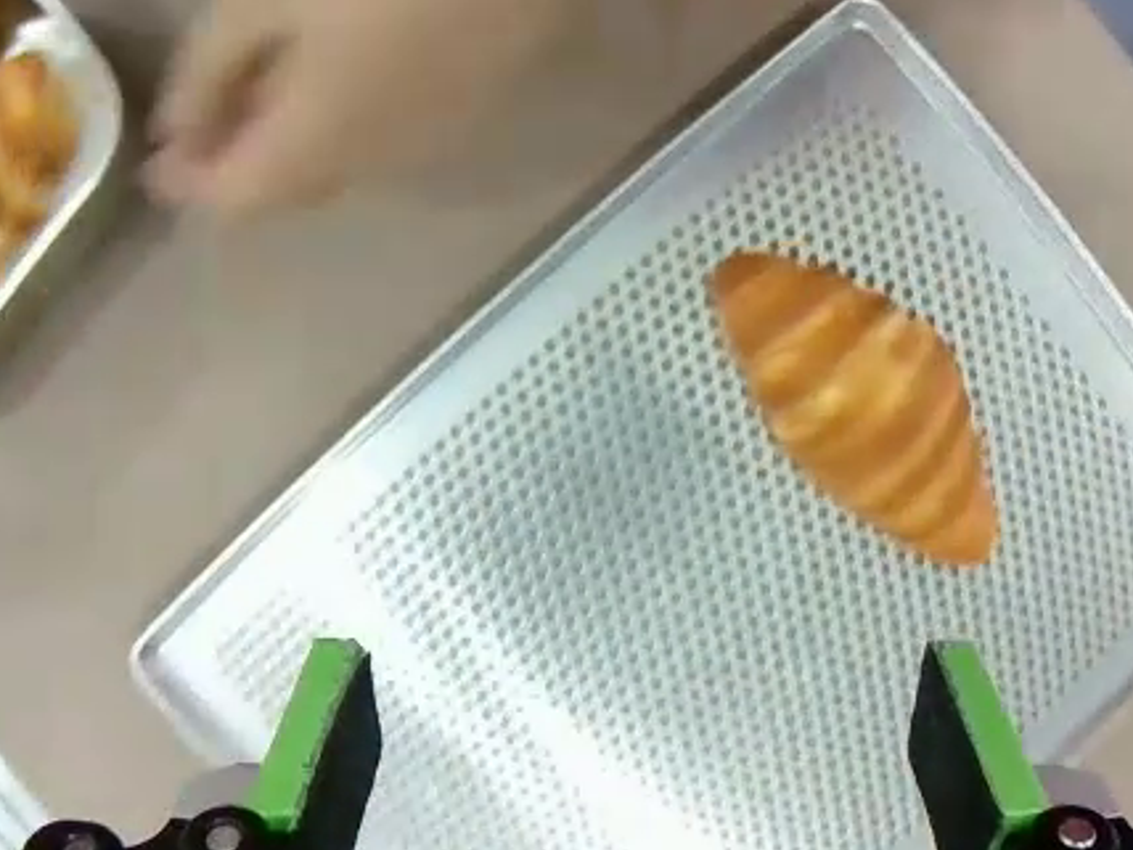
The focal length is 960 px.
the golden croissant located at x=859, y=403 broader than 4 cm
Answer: Yes.
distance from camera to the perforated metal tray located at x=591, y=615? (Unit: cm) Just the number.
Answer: 36.7
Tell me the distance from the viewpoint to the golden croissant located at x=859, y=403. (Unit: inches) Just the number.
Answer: 12.6
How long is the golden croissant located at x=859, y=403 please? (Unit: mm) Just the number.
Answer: 147
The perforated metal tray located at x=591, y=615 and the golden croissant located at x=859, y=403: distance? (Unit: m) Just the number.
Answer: 0.133
